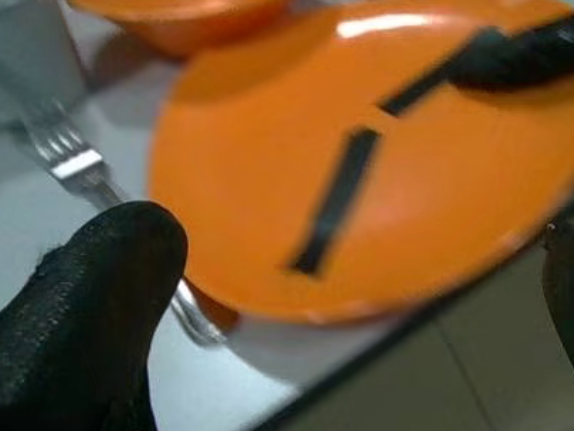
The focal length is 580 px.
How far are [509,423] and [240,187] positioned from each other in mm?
736

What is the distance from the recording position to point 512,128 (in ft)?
0.868

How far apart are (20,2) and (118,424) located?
0.302 metres

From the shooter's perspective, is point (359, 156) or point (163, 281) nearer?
point (163, 281)

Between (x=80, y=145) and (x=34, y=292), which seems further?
(x=80, y=145)

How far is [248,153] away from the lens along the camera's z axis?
303 mm

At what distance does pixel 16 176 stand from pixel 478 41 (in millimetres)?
258

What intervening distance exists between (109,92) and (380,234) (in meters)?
0.219

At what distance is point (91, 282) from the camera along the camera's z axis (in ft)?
0.237

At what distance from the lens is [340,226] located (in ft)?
0.837

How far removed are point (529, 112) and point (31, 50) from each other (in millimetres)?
268

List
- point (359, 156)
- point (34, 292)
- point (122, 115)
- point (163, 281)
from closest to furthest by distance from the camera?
point (34, 292) → point (163, 281) → point (359, 156) → point (122, 115)

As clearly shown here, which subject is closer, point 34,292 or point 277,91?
point 34,292

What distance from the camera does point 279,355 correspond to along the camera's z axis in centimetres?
22.3

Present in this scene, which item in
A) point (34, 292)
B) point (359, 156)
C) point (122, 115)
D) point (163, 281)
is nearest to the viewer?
point (34, 292)

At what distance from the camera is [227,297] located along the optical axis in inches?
8.72

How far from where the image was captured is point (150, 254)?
3.45 inches

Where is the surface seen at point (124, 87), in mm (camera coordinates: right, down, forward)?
(-105, -84, 378)

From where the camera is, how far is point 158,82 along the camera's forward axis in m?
0.375

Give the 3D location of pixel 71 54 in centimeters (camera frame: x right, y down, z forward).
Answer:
(-13.2, -9.9, 35.6)

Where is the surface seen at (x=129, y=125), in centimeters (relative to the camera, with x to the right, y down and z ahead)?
(-9.3, -5.4, 34.6)

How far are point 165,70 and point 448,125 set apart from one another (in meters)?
0.197

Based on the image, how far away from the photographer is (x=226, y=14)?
325 mm
